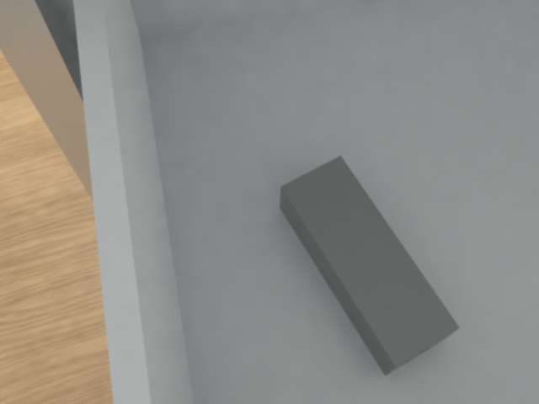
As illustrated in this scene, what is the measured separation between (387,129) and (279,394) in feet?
0.416

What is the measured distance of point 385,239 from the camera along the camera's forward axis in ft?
0.826

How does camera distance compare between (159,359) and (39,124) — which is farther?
(39,124)

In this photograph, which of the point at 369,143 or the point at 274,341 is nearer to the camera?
the point at 274,341

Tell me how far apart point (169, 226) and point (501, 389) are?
14.8cm

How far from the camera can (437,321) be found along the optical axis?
0.785 ft

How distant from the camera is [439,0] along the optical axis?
32.6 centimetres

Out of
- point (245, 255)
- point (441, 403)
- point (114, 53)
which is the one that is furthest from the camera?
point (245, 255)

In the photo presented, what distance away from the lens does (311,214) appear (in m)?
0.256

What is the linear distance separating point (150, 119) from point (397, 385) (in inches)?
6.00

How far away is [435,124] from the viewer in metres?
0.298

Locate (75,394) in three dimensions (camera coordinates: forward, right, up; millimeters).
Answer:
(575, -171, -170)

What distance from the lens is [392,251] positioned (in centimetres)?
25.0

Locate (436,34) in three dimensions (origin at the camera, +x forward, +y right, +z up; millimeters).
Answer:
(317, 81, 81)

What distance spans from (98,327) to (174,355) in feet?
1.357

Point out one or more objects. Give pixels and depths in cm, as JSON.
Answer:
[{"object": "block", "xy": [365, 265], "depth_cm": 24.8}]

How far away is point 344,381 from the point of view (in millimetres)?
252

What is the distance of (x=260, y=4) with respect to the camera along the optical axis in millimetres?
310
